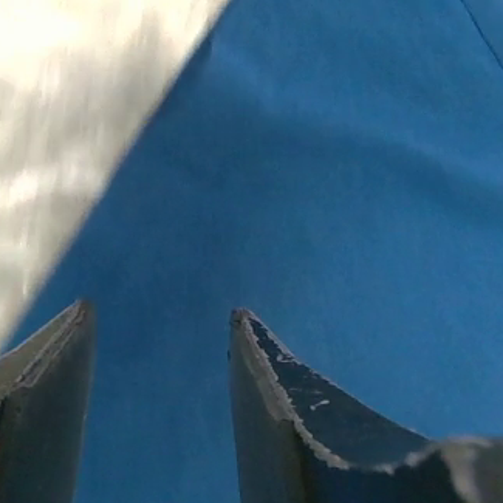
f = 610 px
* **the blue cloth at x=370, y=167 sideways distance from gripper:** Right: 7.0 centimeters.
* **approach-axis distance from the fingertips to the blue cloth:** 7.6 centimeters.
